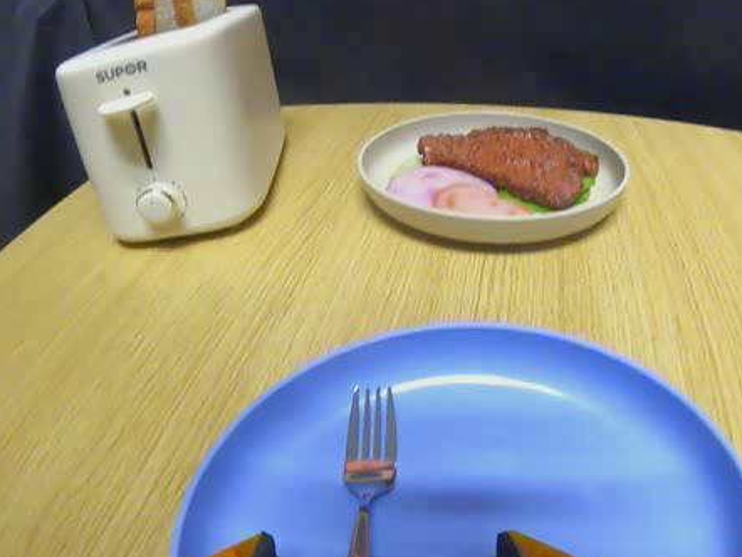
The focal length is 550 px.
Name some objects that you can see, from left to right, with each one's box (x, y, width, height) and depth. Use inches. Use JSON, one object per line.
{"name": "white toaster", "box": [55, 5, 229, 237], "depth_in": 12.9}
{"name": "white bowl", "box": [358, 111, 272, 134], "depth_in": 17.7}
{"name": "cooked meat", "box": [418, 128, 180, 82], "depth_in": 15.7}

